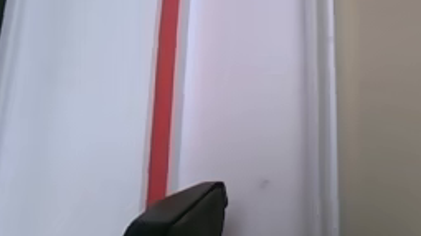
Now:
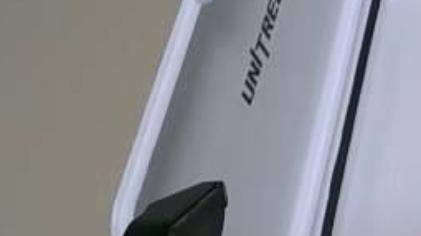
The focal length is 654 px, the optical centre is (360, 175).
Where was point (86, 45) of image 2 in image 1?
out of view
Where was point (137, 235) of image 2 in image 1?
on the gripper
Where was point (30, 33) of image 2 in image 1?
out of view
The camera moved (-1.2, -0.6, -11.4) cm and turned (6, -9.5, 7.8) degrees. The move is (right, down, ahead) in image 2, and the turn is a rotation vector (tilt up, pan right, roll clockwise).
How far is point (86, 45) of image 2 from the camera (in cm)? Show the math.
Match in image 1: out of view, so can't triangulate
Estimated depth ≈ 36.2 cm
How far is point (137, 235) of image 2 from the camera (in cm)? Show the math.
Match in image 1: it moves with the camera, so can't triangulate
Estimated depth ≈ 9.7 cm
